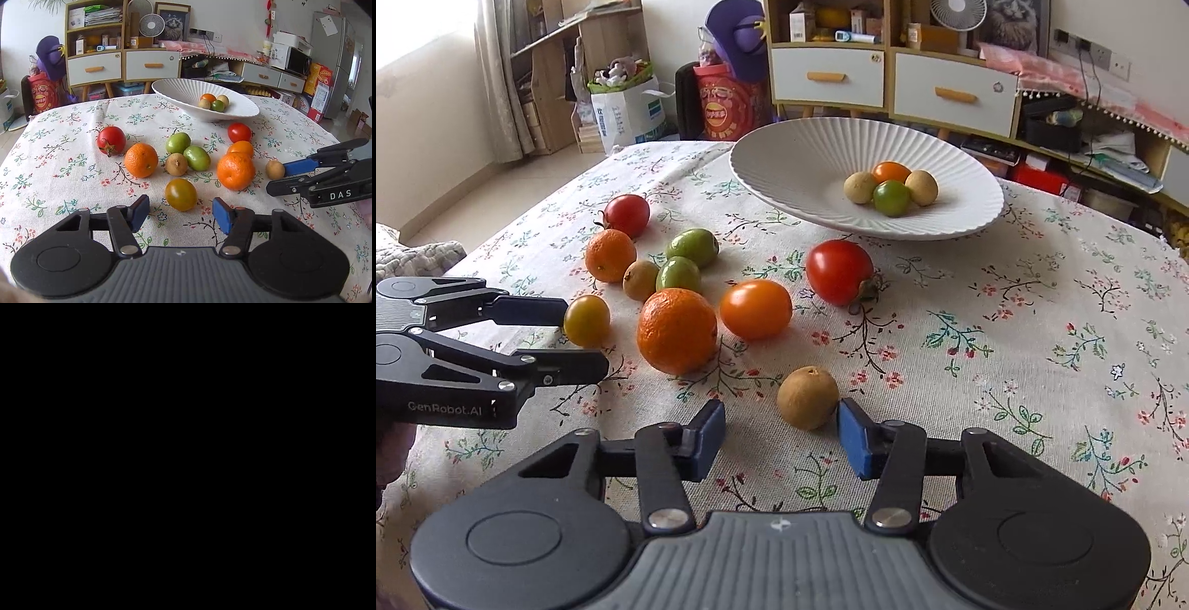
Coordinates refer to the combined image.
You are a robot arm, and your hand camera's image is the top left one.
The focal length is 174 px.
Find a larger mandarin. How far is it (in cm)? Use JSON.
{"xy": [236, 171], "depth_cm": 16.5}
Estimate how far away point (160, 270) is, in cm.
4.7
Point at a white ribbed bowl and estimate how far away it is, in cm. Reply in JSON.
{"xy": [181, 90], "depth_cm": 35.7}
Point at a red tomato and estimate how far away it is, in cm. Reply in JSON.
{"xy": [111, 140], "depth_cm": 19.8}
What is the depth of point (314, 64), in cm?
129.7
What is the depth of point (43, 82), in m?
0.81
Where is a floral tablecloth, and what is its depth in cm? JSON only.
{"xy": [69, 145], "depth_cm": 22.4}
